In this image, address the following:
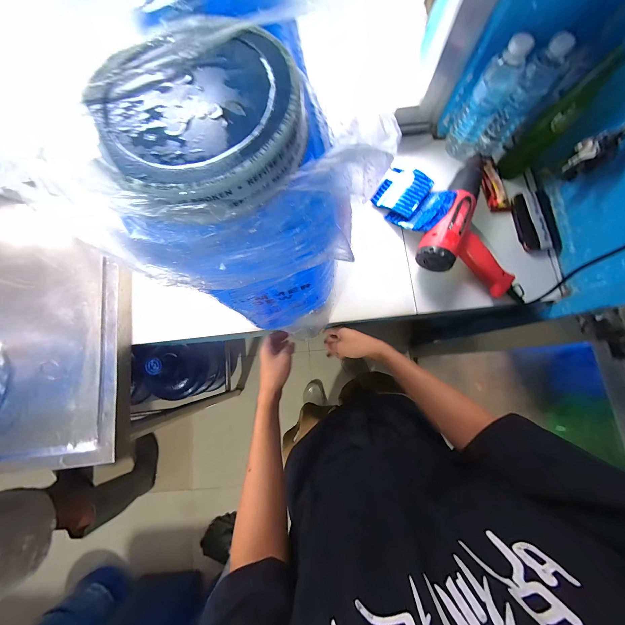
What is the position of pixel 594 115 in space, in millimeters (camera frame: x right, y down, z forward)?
(468, -327, 444)

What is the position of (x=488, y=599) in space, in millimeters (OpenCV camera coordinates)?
(113, 185, 172)

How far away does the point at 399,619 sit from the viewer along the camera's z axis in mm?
185

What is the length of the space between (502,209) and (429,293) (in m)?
0.237

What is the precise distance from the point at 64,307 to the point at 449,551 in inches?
27.54

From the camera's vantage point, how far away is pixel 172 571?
1.211m

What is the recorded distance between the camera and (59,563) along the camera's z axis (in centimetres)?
113.8

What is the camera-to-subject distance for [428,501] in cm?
26.3

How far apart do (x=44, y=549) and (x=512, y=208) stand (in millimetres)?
1501

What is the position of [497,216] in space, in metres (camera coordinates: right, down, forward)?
(0.395, -0.206, 0.570)

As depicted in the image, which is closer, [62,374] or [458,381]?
[62,374]

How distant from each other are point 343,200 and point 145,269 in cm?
14.3

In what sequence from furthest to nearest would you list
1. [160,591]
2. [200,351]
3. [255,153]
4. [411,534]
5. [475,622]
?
[160,591]
[200,351]
[411,534]
[475,622]
[255,153]

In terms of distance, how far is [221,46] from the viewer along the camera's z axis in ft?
0.482

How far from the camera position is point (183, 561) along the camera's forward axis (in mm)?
1274

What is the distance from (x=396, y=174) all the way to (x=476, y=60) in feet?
0.689

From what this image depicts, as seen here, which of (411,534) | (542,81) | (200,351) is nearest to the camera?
(411,534)

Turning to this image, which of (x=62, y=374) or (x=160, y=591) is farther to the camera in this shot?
(x=160, y=591)

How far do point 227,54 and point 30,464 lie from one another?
0.699 metres

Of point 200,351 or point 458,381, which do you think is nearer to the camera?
point 200,351

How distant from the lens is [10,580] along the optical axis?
681 mm

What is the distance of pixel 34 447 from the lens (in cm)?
47.9

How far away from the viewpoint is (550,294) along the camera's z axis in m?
0.538
